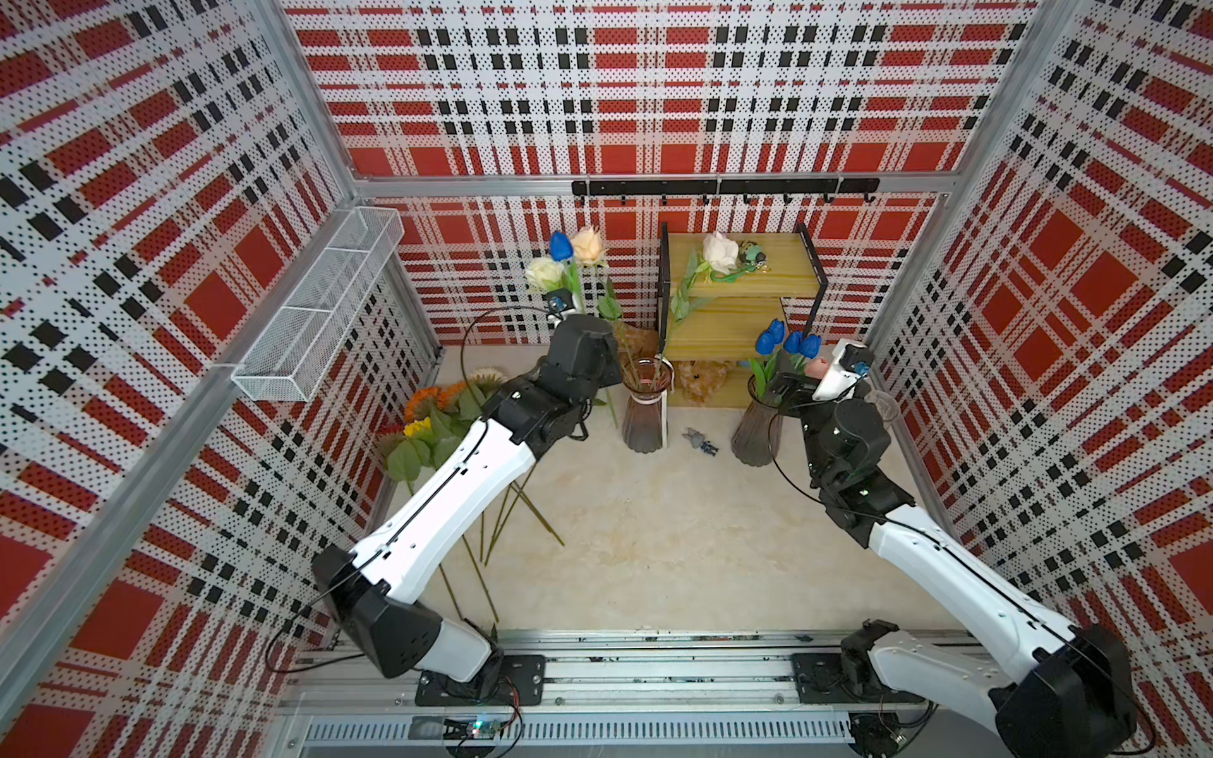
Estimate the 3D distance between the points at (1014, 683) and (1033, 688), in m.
0.038
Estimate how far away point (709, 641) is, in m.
0.823
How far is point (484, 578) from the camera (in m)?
0.859
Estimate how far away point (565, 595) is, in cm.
84.2
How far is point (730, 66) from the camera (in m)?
0.777
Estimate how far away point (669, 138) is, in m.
0.865
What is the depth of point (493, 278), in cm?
112.6
